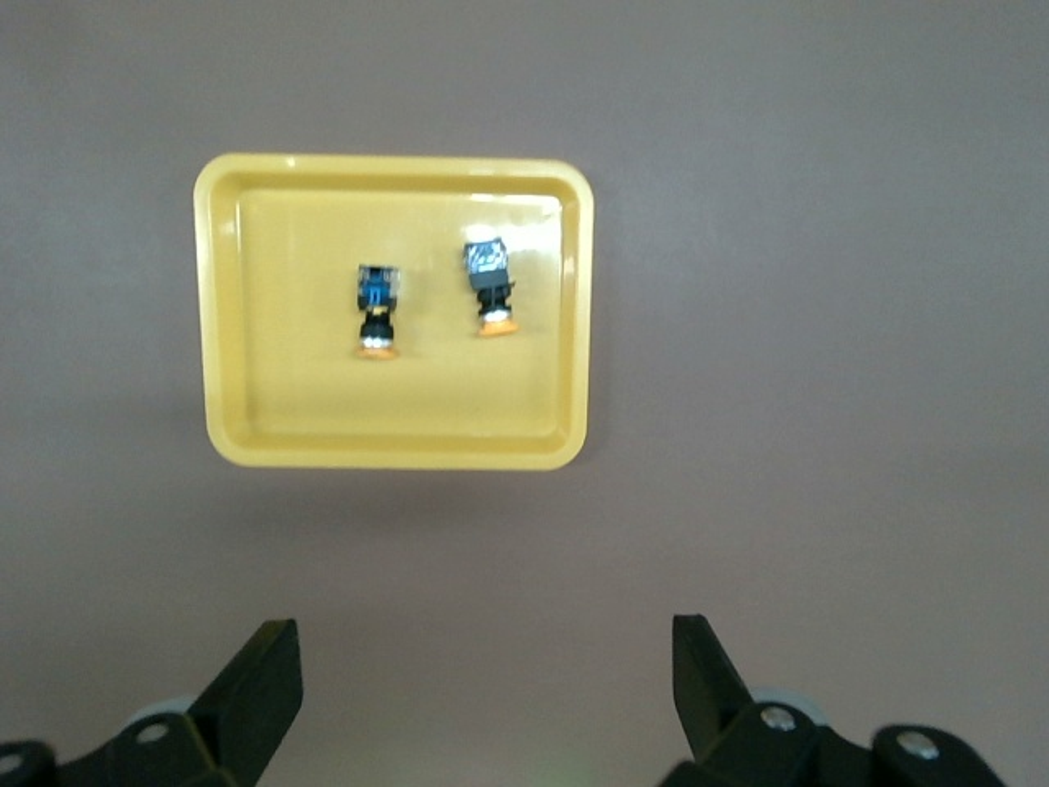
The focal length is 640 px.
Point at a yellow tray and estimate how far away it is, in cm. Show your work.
Pixel: (289, 225)
Opposite edges: (200, 309), (589, 314)
Size in the image = √((589 − 200)² + (314 − 309)²) = 389 px
True size ≈ 33.0 cm
Distance from the camera = focal length × true size / size in the image = 640 × 33.0 / 389 = 54.3 cm
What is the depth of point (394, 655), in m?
0.612
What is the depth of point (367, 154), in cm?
54.1
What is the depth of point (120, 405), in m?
0.571
